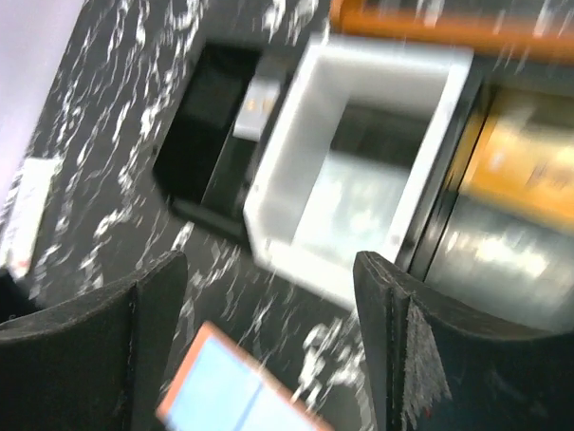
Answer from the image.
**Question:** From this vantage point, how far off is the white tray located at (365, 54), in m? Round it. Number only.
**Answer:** 0.27

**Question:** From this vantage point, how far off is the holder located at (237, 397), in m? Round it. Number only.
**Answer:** 0.34

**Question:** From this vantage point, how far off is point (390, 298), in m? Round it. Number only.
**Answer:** 0.10

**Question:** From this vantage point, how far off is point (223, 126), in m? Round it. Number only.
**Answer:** 0.40

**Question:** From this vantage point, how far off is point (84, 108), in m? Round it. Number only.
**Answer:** 0.55

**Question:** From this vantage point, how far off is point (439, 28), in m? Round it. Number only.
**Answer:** 0.31

